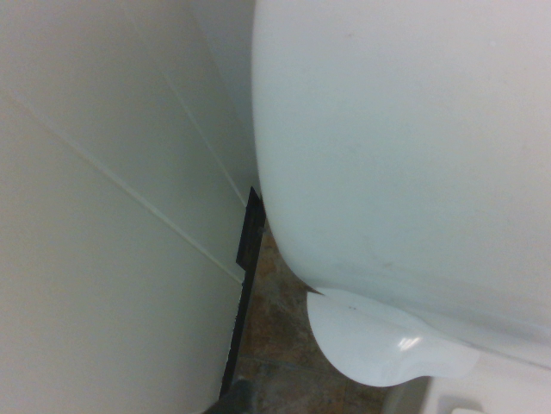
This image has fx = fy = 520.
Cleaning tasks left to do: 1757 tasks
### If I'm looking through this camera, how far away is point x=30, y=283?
Depth: 286 mm.

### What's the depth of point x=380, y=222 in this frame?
Looks like 156 mm.

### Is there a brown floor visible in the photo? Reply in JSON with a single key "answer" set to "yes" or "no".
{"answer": "yes"}

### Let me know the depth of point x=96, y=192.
335 mm.

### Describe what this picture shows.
A close view of a large, smooth white object with rounded edges, possibly part of a toilet, beside a pale wall with a dark strip along its base.

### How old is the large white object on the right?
I can't tell its age from the photo.

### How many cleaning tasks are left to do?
There are 1757 tasks left to do.

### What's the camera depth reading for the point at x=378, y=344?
191 mm or so.

